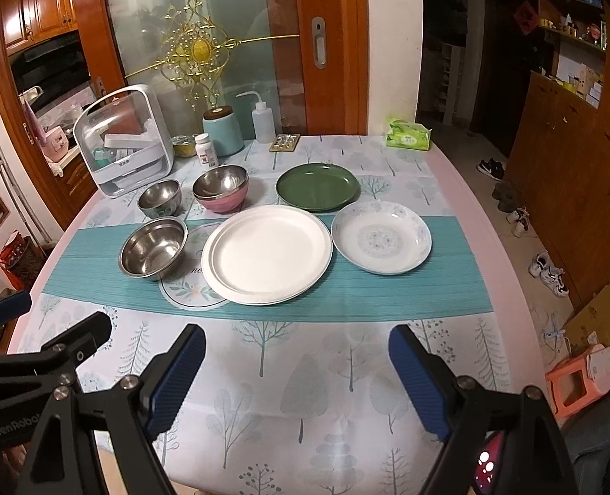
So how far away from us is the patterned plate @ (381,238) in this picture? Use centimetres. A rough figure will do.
46 centimetres.
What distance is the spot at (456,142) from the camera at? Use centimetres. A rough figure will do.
230 centimetres.
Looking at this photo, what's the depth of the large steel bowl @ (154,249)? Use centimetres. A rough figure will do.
47 centimetres.
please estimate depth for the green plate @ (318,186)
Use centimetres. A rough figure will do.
58 centimetres.
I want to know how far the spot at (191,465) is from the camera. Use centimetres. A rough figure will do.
23 centimetres.
